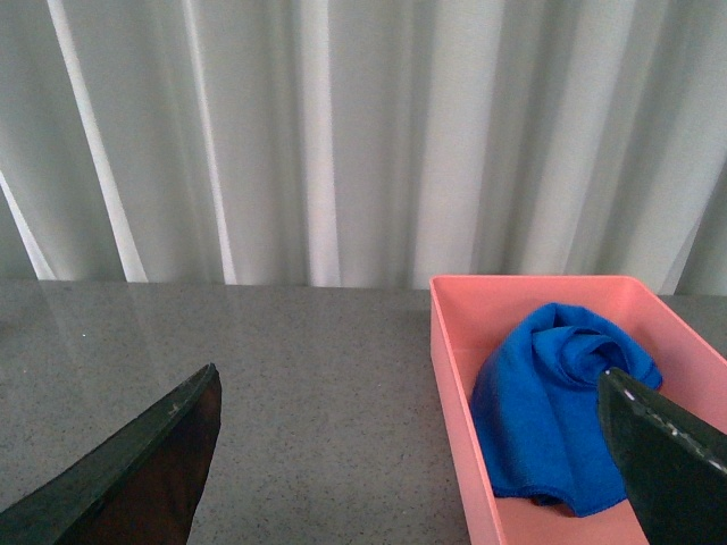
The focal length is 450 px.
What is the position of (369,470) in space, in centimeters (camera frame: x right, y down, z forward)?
(0.6, 18.0, 42.1)

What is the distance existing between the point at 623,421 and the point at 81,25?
2.220 ft

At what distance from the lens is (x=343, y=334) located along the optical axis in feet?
2.000

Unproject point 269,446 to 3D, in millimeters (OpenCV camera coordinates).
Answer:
(-93, 167, 445)

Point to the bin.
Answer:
[454,397]

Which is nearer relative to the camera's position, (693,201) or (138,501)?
(138,501)

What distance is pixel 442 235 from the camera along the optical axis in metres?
0.675

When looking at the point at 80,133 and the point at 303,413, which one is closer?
the point at 303,413

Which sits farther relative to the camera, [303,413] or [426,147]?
[426,147]

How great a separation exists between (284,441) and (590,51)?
56.6 centimetres

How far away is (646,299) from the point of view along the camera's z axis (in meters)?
0.512

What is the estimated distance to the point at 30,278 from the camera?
746 mm

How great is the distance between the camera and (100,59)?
0.559 m

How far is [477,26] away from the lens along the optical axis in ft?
1.714

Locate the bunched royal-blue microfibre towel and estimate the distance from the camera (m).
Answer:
(562,403), 0.415 m

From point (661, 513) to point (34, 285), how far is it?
0.874 metres

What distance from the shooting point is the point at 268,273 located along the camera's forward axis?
2.419 ft

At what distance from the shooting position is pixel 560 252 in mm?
663

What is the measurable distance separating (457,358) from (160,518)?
1.683 feet
